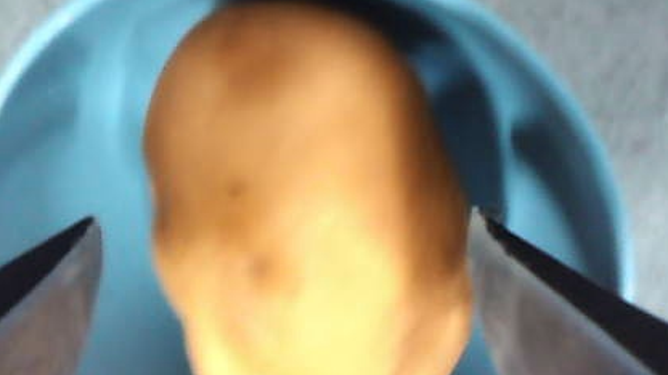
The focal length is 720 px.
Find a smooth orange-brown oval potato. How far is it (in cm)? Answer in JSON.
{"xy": [313, 210], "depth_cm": 12.8}
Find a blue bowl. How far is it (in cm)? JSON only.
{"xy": [52, 161], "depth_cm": 15.7}
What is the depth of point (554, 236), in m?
0.147
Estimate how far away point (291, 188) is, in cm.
12.9
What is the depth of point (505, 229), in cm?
12.4
